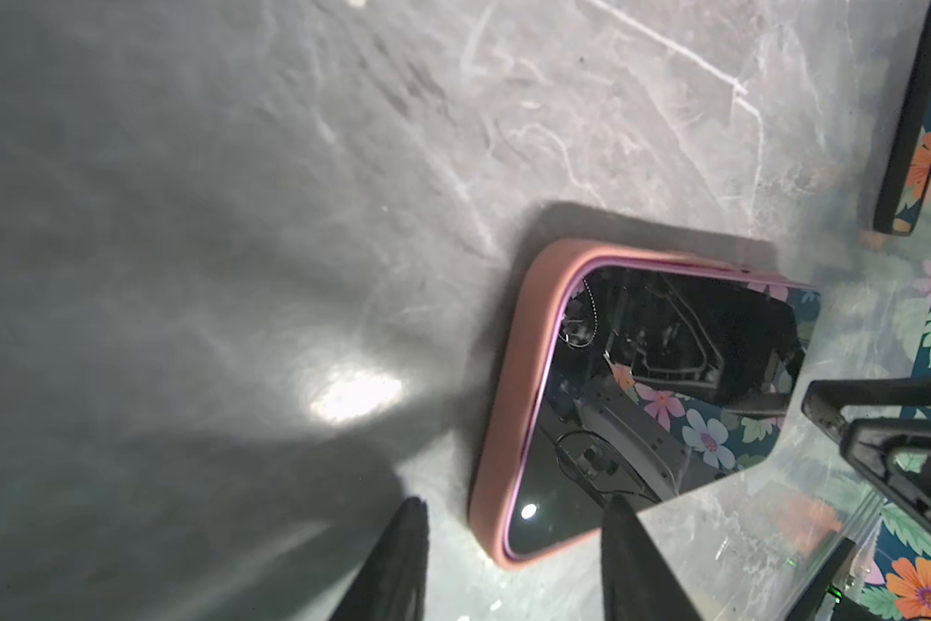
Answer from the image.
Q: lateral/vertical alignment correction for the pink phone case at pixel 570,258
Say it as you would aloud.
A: one centimetre right and four centimetres up
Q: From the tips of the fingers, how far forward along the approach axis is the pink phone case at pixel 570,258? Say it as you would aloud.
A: three centimetres
